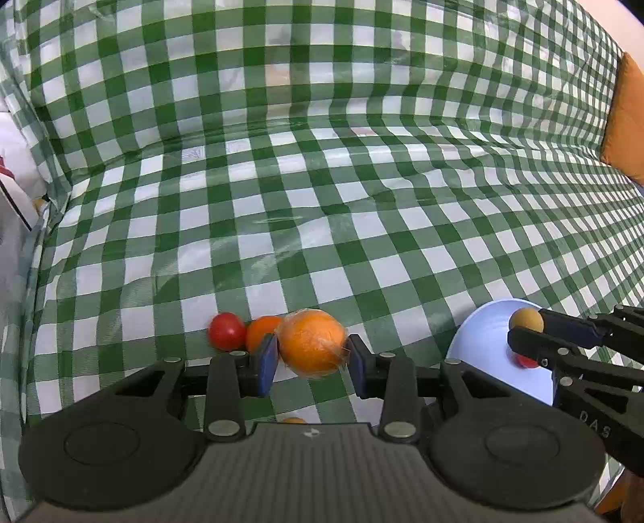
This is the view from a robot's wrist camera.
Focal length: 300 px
**Question:** The point at x=435, y=66 and the point at x=139, y=237: which of them is farther from the lens?
**Answer:** the point at x=435, y=66

**Question:** Of the point at x=363, y=73 and the point at x=171, y=218, which is a longer way from the camera?
**Answer:** the point at x=363, y=73

**Question:** Not the pixel distance, the real one: how far is the point at x=435, y=66 from the point at x=363, y=73?
**Answer:** roughly 12.7 cm

**Question:** How far is the point at x=329, y=199 from where the picture was taken?
**Answer:** roughly 33.1 cm

**Question:** Camera-to-point at x=225, y=373 range?
**Answer:** roughly 8.6 cm

